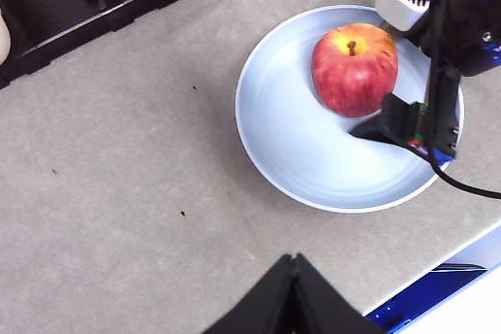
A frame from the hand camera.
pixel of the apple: (355,68)
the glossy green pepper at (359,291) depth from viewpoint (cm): can't see any glossy green pepper
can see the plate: yes
